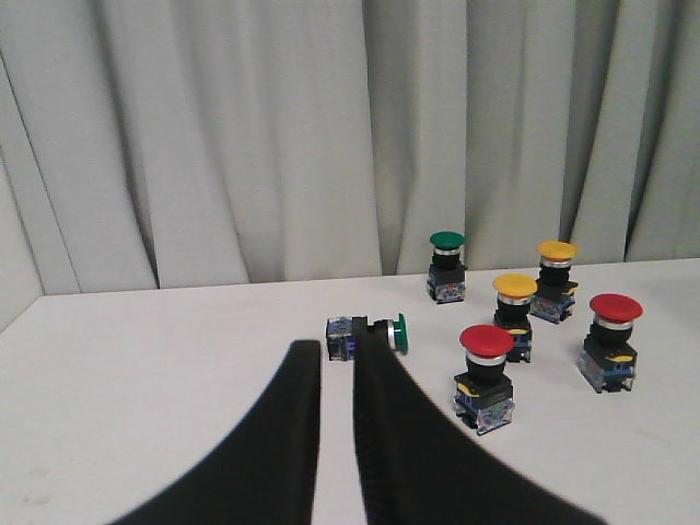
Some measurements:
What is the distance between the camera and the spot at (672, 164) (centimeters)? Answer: 63.4 cm
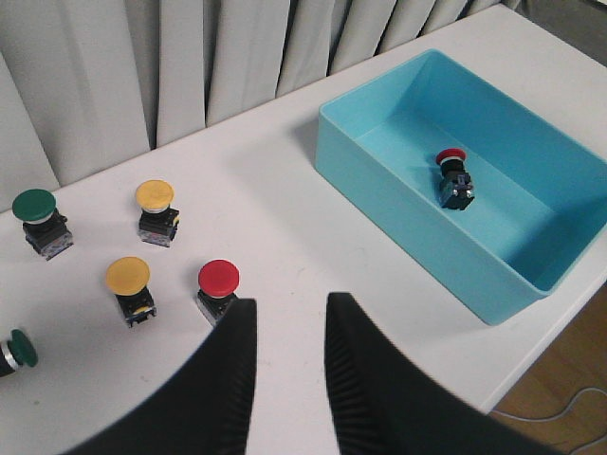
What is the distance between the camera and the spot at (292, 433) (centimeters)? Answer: 43.6 cm
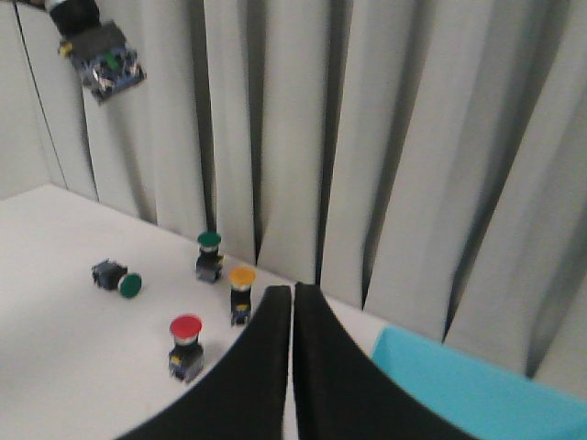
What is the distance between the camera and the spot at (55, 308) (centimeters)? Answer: 67.4 cm
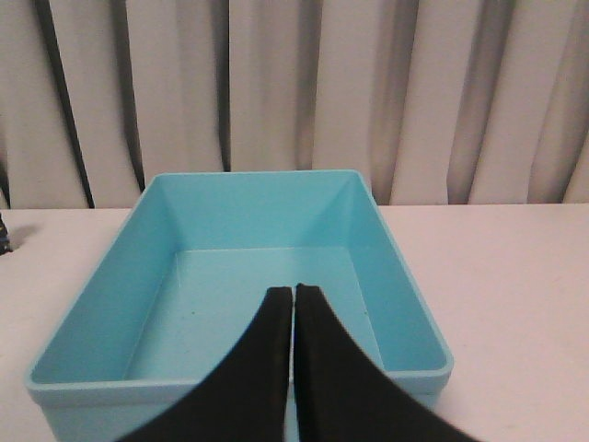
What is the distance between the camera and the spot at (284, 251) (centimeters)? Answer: 57.2 cm
